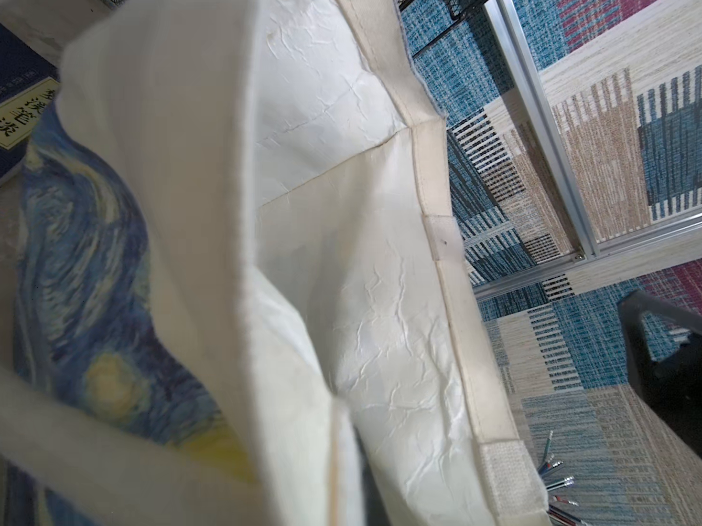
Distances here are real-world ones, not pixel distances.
Distance of point [2, 179] relative to point [387, 170]? Answer in a sentence.
Answer: The direct distance between point [387, 170] and point [2, 179] works out to 31.8 centimeters.
distance camera point [2, 179]
Answer in a sentence.
Answer: Point [2, 179] has a depth from the camera of 24.9 centimeters.
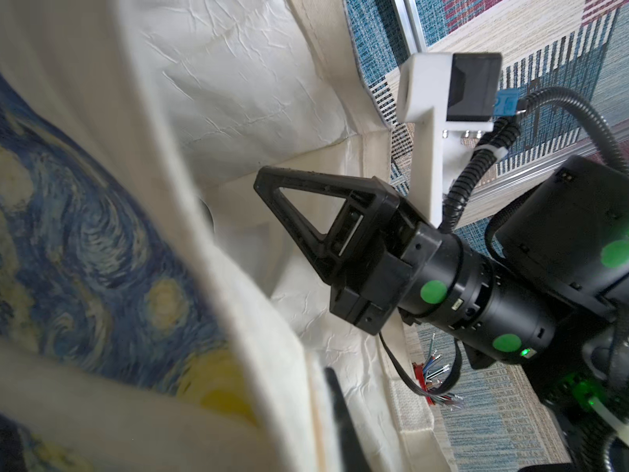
Distance of point [603, 286] relative to point [463, 106]? Answer in a sentence.
Answer: The direct distance between point [463, 106] and point [603, 286] works out to 11.6 centimeters.
distance camera point [613, 242]
Answer in a sentence.
Answer: Point [613, 242] has a depth from the camera of 12.8 centimeters.
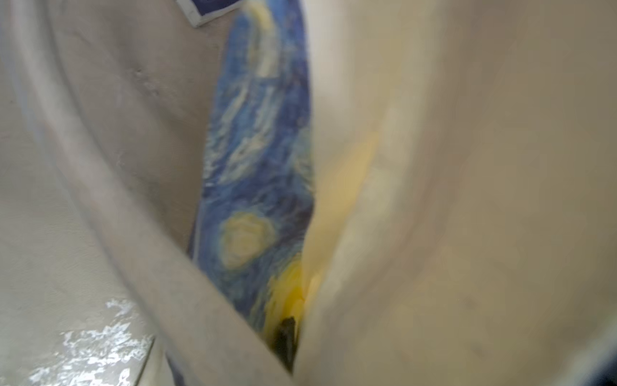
Distance of point [88, 326] relative to point [68, 13]? Answer in a sentence.
Answer: The direct distance between point [68, 13] and point [88, 326] works out to 21.0 centimeters.
distance camera point [141, 383]
Answer in a sentence.
Answer: Point [141, 383] has a depth from the camera of 18.2 centimeters.
